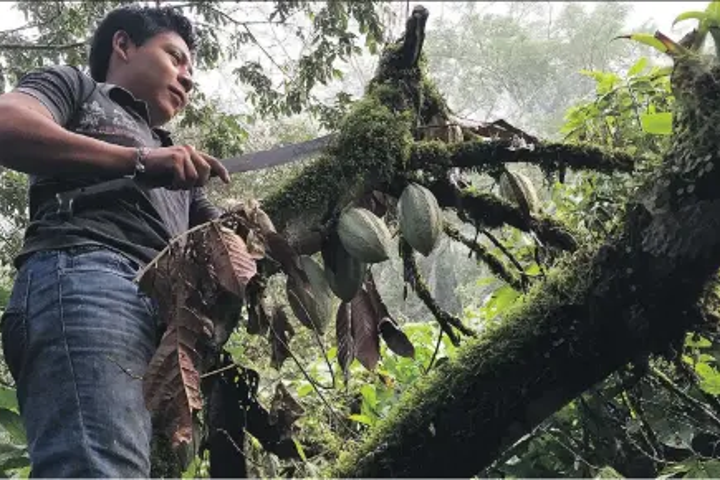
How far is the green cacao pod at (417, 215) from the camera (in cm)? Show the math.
Opposite edges: (418, 184), (421, 254)
Actual span: about 12.4 cm
Apparent span = sqrt((421 - 418)^2 + (254 - 184)^2) = 70 px
Focal length: about 770 px
Depth = focal length * actual span / apparent span = 770 * 12.4 / 70 = 136.4 cm
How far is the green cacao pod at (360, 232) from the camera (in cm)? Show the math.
Opposite edges: (364, 208), (365, 263)
Actual span: about 9.5 cm
Apparent span = sqrt((365 - 364)^2 + (263 - 208)^2) = 55 px
Depth = focal length * actual span / apparent span = 770 * 9.5 / 55 = 133.0 cm
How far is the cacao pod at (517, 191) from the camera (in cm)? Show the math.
Opposite edges: (499, 180), (540, 206)
Actual span: about 9.3 cm
Apparent span = sqrt((540 - 499)^2 + (206 - 180)^2) = 49 px
Depth = focal length * actual span / apparent span = 770 * 9.3 / 49 = 146.1 cm
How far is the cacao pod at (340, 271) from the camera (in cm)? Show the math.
Opposite edges: (321, 248), (359, 289)
Actual span: about 10.2 cm
Apparent span = sqrt((359 - 321)^2 + (289 - 248)^2) = 56 px
Depth = focal length * actual span / apparent span = 770 * 10.2 / 56 = 140.2 cm
